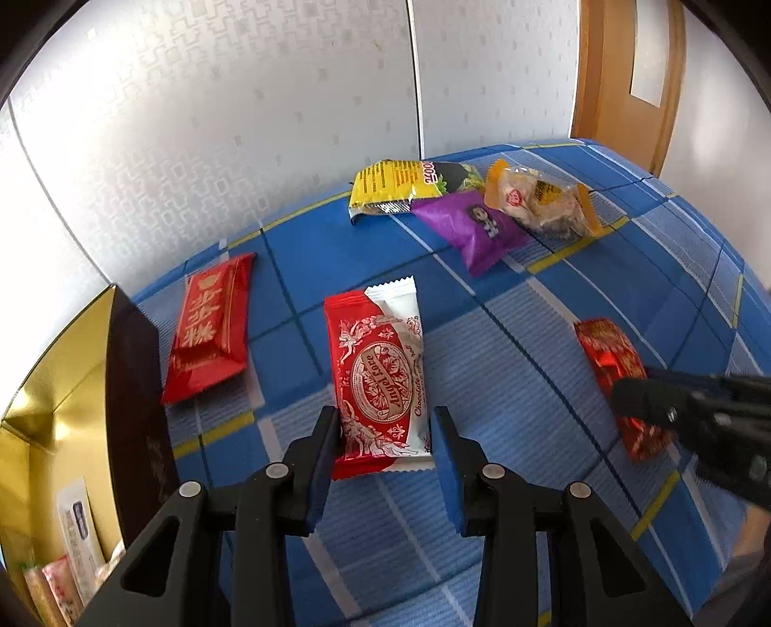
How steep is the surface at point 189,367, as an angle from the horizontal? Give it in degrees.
7
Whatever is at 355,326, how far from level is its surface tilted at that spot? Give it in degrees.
7
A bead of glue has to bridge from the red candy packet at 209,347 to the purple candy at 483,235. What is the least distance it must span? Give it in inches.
4.6
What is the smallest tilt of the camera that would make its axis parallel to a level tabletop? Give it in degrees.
52
